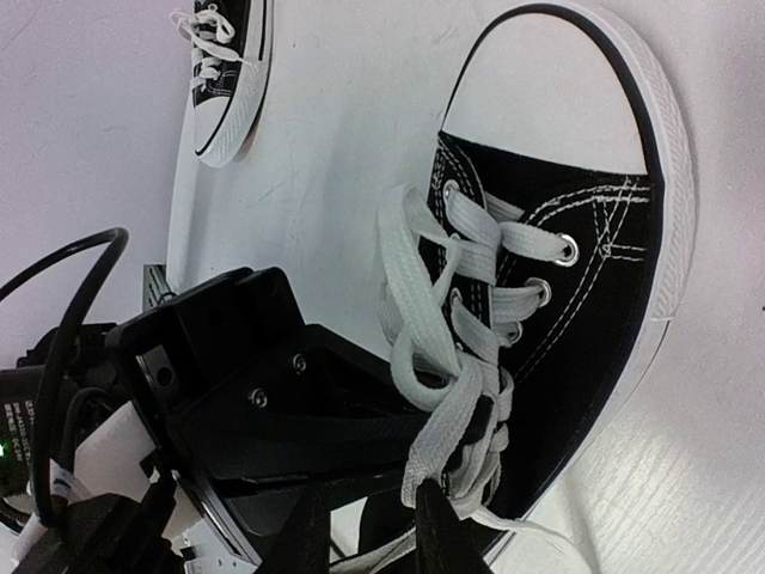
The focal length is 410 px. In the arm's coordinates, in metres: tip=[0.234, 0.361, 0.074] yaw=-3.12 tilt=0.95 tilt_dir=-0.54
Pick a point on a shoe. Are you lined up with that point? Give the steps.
Shoe: at (538, 268)
Spot straight below the gripper: (536, 419)
Error right in the picture ≈ 0.015 m
Error up in the picture ≈ 0.057 m
Picture right, in the arm's axes = (cos(yaw), sin(yaw)) = (cos(-3.12), sin(-3.12)) = (-1.000, -0.022)
Picture up, in the arm's axes = (-sin(yaw), cos(yaw)) = (0.022, -1.000)
Move = error right × picture right + error up × picture up = 0.015 × (-1.000, -0.022) + 0.057 × (0.022, -1.000) = (-0.014, -0.057) m
Target = tip + move = (0.234, 0.361) + (-0.014, -0.057) = (0.220, 0.304) m
Distance to move = √((-0.014)² + (-0.057)²) = 0.059 m
Lined up (within 0.02 m)? 0.059 ≥ 0.02, so no
